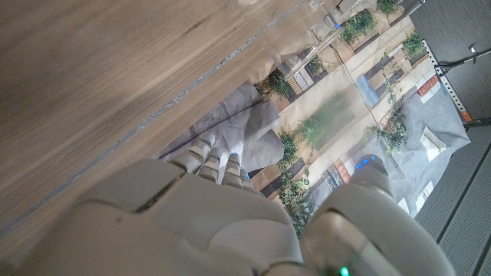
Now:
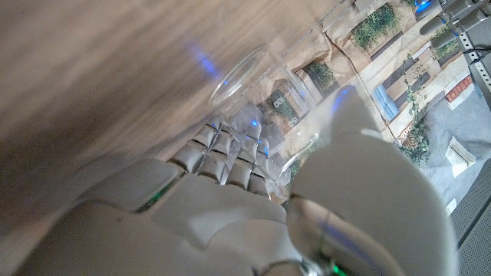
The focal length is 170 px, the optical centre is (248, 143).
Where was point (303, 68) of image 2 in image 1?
[297, 54]
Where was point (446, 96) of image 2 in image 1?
[417, 91]
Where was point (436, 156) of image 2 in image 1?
[413, 141]
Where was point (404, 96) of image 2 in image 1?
[383, 87]
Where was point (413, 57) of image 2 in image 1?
[389, 56]
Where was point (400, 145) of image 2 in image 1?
[381, 129]
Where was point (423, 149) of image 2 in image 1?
[402, 134]
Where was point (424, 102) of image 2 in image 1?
[400, 94]
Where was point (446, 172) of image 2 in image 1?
[422, 155]
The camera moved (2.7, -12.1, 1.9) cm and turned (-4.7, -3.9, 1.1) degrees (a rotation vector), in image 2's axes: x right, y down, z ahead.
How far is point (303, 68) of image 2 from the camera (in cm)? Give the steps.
Match in image 1: (297, 54)
Lens distortion: small, but non-square pixels can throw off triangulation
Depth by eye ~ 56.5 cm
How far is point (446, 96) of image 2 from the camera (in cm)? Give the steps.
Match in image 1: (417, 91)
Lens distortion: small
With the camera's turn undone = (417, 91) rotated by (4.7, 3.9, -1.1) degrees = (446, 67)
Parallax in y = 67 - 96 = -29 px
Pixels from centre = 67 - 143 = -76 px
Depth = (focal length * move down - pixels from centre * move ahead) / parallax = (170 * (-12.1) - (-76) * 1.9) / (-29) = (-2057 - (-144.4)) / (-29) = -1912.6 / (-29) = 66.0 cm
